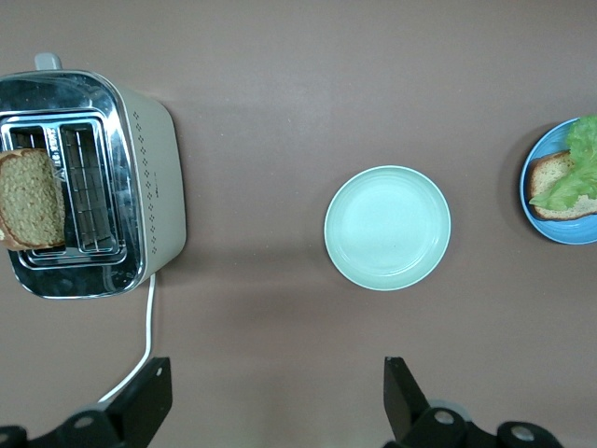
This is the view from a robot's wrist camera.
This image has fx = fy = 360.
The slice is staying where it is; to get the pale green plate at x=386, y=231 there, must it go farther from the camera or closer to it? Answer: closer
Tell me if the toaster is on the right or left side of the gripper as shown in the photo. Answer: left
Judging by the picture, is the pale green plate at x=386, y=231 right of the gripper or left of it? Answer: right
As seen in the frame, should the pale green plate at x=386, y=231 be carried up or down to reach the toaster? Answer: up
